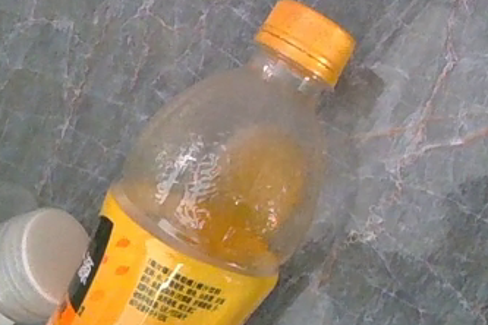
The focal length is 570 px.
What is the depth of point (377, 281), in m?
0.204
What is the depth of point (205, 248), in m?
0.167
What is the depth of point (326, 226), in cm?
21.4
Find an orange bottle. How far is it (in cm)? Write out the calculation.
Position in the image: (210, 208)
Endpoints: (99, 224), (252, 310)
Size in the image = √((252 - 99)² + (310 - 224)²) = 176 px
Physical size ≈ 5.4 cm
Depth = focal length × physical size / size in the image = 570 × 5.4 / 176 = 17.5 cm
